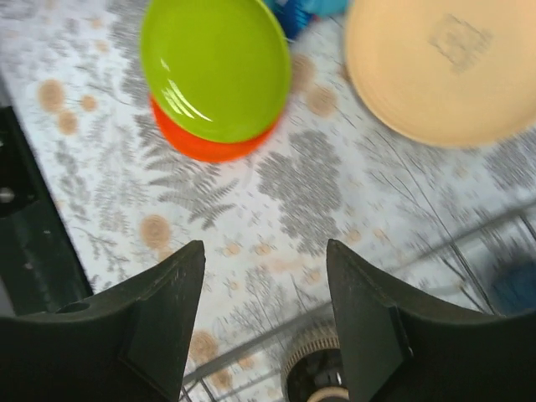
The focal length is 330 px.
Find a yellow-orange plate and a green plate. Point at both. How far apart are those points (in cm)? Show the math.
Yellow-orange plate: at (441, 69), depth ≈ 30.4 cm
Green plate: at (216, 58), depth ≈ 31.1 cm
Gap in the image plane ≈ 21.2 cm
Depth gap = 31.1 - 30.4 = 0.7 cm
Distance = √(gap in the image plane² + depth gap²) = √(21.2² + 0.7²) = 21.2 cm
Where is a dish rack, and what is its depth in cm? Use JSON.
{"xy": [455, 271], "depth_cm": 32.2}
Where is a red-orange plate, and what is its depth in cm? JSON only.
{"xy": [202, 150], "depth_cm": 34.9}
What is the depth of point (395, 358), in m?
0.069
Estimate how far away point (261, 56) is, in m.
0.305
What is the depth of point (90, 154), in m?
0.398
